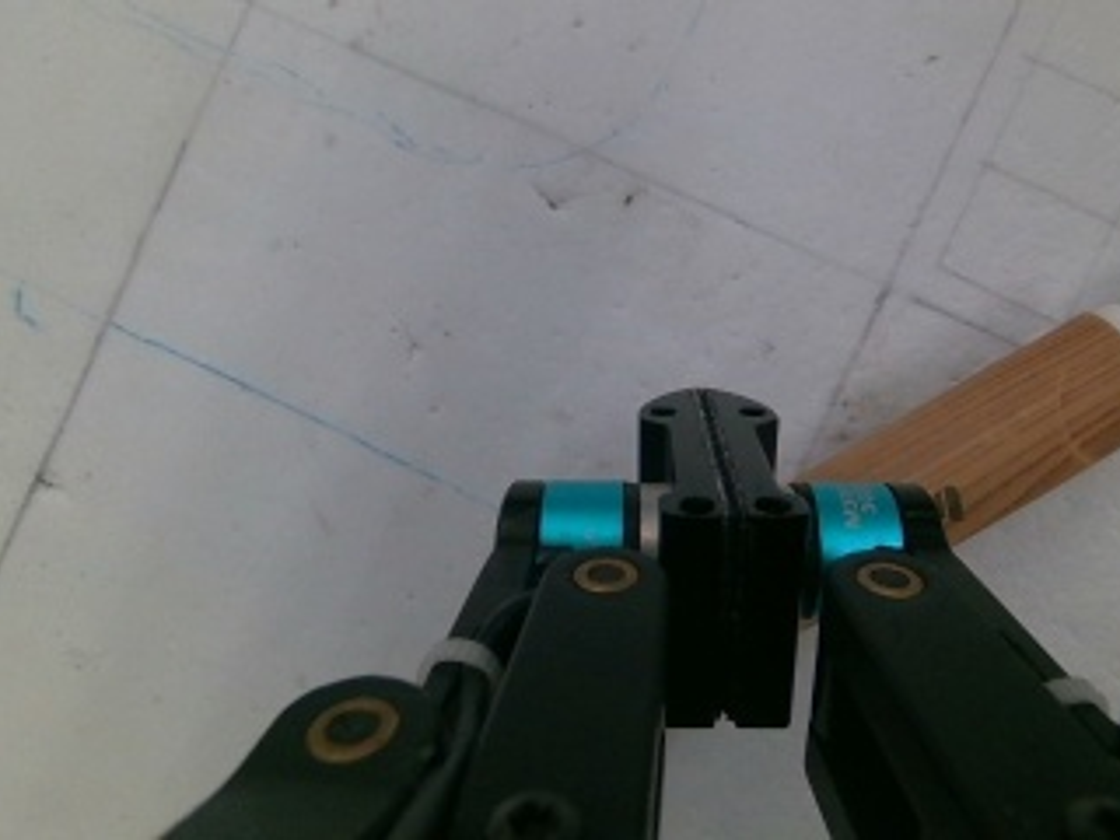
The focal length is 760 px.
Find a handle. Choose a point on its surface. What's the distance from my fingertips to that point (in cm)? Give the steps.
Where the fingertips would meet: pixel (691, 469), depth ≈ 11.4 cm
Handle: pixel (1076, 393), depth ≈ 10.8 cm
Forward = object depth − fingertip depth = 10.8 − 11.4 = -0.6 cm
Right of the fingertips ≈ 5.5 cm
Down from the fingertips ≈ -1.1 cm
Total distance = √(forward² + right² + down²) = √((-0.6)² + 5.5² + (-1.1)²) = 5.6 cm
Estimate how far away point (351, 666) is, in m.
0.138
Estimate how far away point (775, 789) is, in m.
0.133
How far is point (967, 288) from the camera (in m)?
0.131
